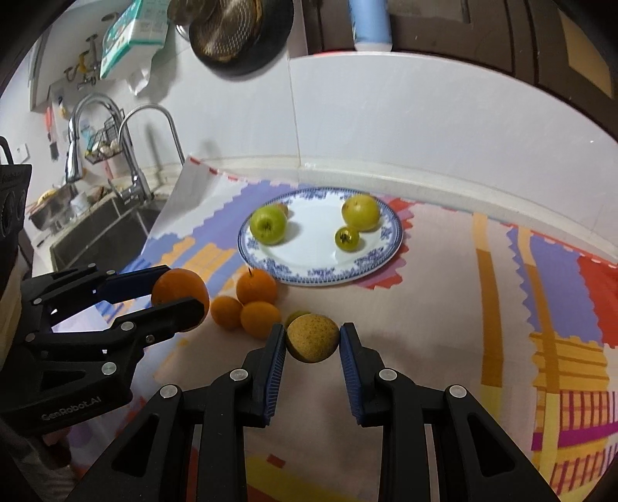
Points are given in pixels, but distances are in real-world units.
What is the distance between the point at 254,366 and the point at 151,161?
80.7 cm

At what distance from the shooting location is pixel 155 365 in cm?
18.5

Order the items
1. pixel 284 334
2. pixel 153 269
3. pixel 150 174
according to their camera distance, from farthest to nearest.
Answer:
pixel 150 174, pixel 153 269, pixel 284 334

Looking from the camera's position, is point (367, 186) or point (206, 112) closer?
point (367, 186)

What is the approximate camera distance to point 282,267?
0.262m

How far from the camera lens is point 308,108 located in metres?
0.329

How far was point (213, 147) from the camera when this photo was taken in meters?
0.462

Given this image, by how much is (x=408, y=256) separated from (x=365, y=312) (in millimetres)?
100

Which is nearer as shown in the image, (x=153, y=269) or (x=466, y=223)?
(x=153, y=269)

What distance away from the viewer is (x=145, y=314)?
95 millimetres

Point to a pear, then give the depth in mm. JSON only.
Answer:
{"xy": [313, 338], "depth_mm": 109}

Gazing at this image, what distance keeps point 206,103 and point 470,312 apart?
58.2 centimetres

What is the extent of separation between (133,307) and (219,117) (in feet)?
1.311

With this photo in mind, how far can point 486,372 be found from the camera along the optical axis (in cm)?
15.3

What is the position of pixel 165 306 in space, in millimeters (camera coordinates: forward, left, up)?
(105, 76, -21)

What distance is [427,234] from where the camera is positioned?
0.298m

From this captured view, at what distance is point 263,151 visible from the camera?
1.389 ft

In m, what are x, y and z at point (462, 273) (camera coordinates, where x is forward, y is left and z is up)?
(0.242, -0.177, -0.009)
